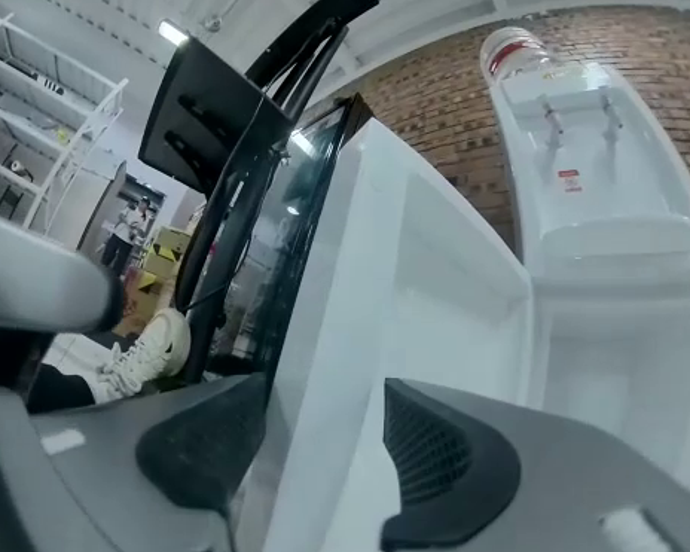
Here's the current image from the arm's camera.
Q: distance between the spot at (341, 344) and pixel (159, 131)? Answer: Roughly 60.6cm.
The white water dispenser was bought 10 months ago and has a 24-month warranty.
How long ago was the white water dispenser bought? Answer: The white water dispenser was bought 10 months ago.
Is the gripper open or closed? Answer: The gripper is open.
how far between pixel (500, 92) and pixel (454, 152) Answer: roughly 51.4cm
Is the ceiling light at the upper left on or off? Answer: The ceiling light is on.
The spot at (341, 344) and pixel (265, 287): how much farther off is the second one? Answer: The gap is 36.8cm.
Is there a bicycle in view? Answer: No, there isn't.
